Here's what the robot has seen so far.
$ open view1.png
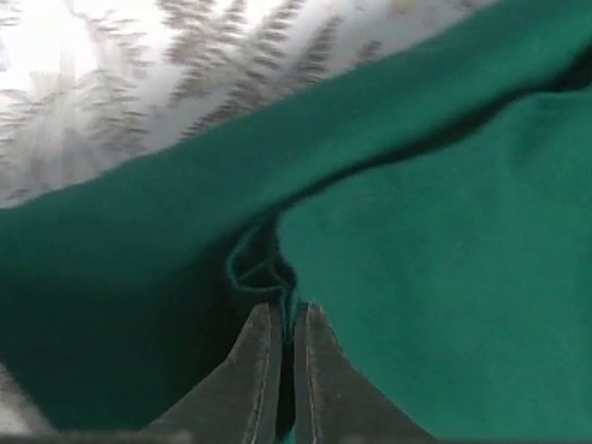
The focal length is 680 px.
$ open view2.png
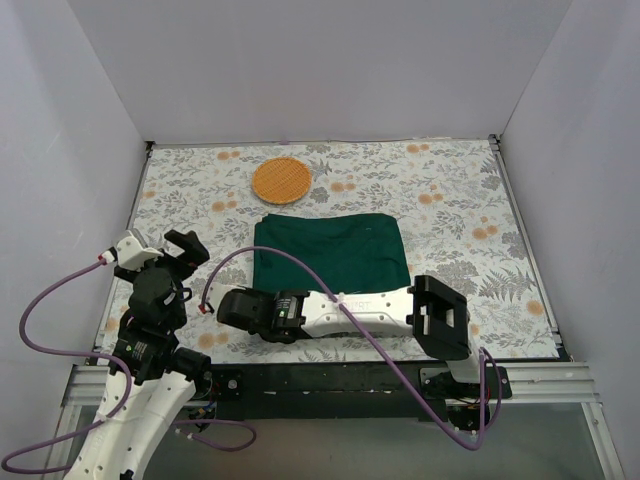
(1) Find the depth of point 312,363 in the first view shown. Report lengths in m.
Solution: Point 312,363 in the first view shown sits about 0.104 m away.
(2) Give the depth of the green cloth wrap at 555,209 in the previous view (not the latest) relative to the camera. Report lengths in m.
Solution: Approximately 0.237 m.
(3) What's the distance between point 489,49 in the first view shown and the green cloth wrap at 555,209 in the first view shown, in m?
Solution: My estimate is 0.067 m.
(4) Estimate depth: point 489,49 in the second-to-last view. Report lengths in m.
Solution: It's 0.203 m away.
